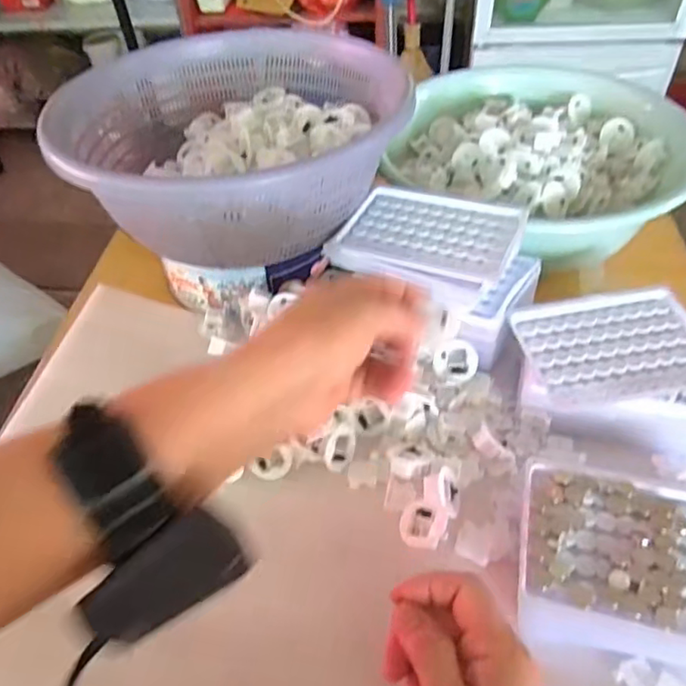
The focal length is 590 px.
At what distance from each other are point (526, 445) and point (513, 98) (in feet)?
1.41

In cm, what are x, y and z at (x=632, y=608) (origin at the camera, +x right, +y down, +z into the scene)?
(15.4, 14.2, 32.4)

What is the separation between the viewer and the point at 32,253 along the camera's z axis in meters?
2.08

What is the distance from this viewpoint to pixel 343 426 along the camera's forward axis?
428mm

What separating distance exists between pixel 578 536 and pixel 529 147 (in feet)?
1.20

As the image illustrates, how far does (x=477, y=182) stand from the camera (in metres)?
0.56

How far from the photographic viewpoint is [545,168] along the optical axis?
55.9 centimetres

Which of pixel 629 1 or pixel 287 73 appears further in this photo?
pixel 629 1

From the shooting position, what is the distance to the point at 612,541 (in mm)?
351

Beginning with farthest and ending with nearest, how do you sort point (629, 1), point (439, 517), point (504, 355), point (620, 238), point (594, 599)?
point (629, 1) → point (620, 238) → point (504, 355) → point (439, 517) → point (594, 599)

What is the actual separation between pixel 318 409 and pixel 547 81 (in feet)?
1.79

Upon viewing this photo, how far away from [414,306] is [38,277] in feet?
6.93

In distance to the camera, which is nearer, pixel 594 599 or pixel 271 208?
pixel 594 599

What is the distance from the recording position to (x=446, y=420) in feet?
1.43

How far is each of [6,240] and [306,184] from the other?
198.2 centimetres

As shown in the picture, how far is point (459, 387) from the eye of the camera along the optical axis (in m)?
0.46

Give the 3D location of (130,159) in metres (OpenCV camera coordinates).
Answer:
(-0.208, -0.179, 0.570)

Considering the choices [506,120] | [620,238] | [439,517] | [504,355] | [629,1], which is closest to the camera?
[439,517]

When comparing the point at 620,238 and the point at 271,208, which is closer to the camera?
the point at 271,208

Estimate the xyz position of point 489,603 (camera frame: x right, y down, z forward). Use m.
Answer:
(0.074, 0.131, 0.302)

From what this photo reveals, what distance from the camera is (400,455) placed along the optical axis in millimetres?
421

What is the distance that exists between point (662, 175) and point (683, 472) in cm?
31.1

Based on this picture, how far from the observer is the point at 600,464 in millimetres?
436
